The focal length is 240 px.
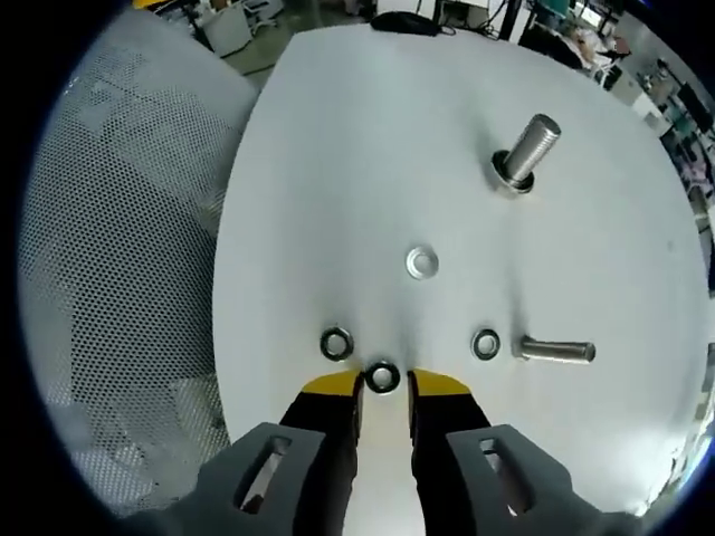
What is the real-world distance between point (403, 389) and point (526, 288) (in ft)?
0.319

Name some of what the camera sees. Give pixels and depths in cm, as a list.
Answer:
- thin bolt (562,352): 7.9 cm

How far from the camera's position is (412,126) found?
0.159 meters

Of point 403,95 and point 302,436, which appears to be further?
point 403,95

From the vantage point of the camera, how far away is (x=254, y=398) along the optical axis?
0.115 metres

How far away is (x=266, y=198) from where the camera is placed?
0.475ft

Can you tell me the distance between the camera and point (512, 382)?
11.6cm

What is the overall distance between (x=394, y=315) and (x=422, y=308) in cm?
1.6

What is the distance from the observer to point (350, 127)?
0.159 m

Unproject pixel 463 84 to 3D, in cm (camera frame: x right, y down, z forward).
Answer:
(9.0, -19.3, 17.9)

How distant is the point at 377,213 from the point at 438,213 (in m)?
0.038

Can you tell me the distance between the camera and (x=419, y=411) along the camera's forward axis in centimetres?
7.2

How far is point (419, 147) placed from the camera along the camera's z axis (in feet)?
0.504

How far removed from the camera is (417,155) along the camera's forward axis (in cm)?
15.2

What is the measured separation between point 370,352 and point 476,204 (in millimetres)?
113

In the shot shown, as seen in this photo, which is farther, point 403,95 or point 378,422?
point 403,95

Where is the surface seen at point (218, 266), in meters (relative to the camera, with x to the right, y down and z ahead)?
(-0.106, -0.002, 0.134)

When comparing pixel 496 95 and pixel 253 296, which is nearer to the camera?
pixel 253 296
